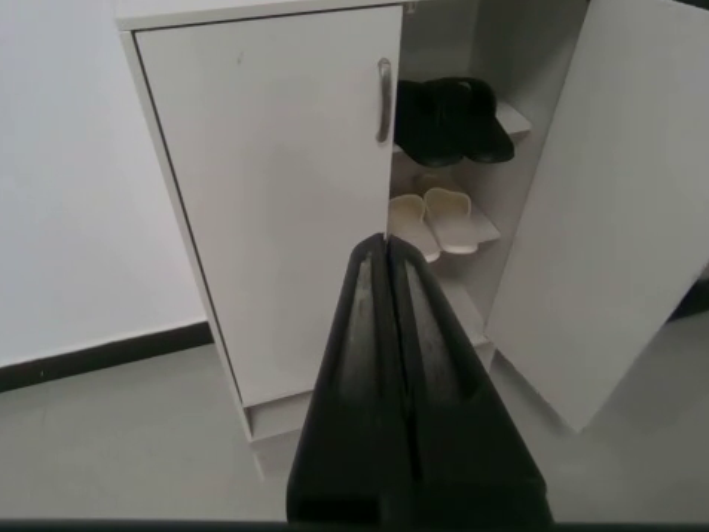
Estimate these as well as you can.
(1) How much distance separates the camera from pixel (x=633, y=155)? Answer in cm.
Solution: 49.9 centimeters
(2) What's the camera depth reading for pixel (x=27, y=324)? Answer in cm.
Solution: 79.5 centimeters
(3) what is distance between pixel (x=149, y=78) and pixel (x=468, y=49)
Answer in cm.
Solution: 50.3 centimeters
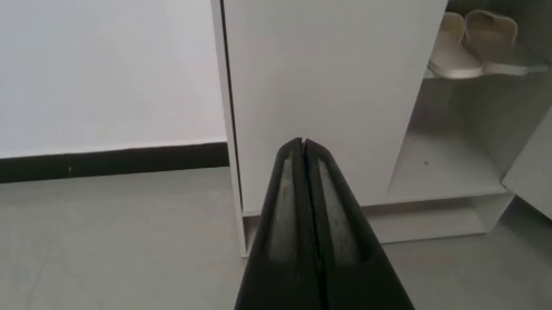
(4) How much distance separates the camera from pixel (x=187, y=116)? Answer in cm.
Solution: 68.5 centimeters
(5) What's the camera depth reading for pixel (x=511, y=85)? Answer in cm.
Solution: 55.8 centimeters
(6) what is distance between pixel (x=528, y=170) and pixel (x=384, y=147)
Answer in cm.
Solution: 23.3 centimeters
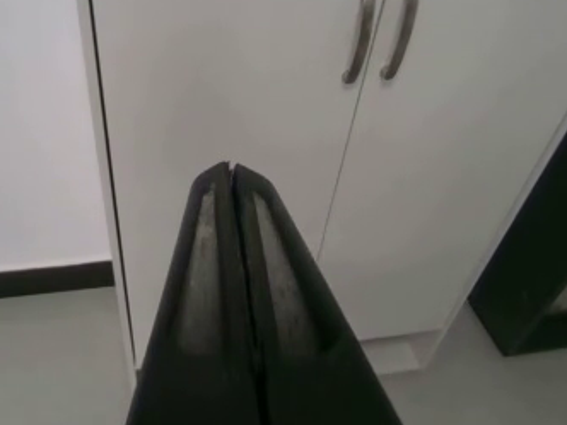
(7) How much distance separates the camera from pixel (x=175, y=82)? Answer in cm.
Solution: 41.4 centimeters
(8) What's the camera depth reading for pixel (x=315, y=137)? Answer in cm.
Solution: 50.2 centimeters
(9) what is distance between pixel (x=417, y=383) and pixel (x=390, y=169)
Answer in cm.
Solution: 46.6 centimeters
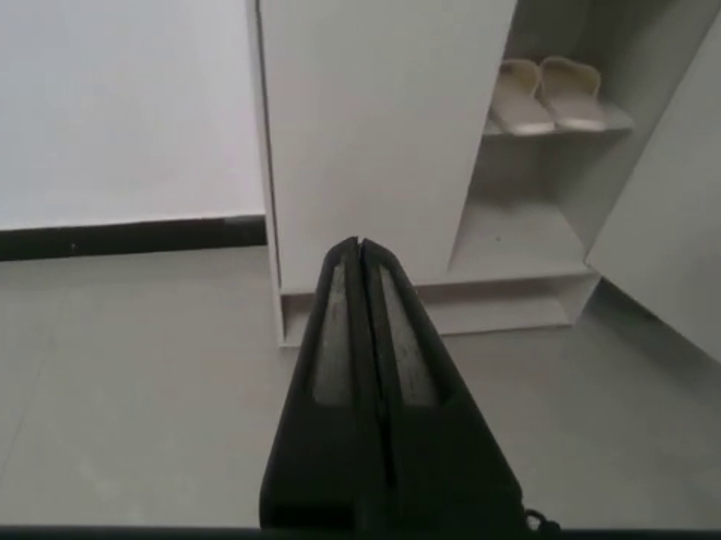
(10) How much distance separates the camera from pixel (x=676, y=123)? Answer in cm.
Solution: 53.2 centimeters
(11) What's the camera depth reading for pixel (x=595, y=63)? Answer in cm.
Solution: 66.4 centimeters
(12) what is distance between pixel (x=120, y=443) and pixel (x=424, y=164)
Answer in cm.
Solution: 49.5 centimeters
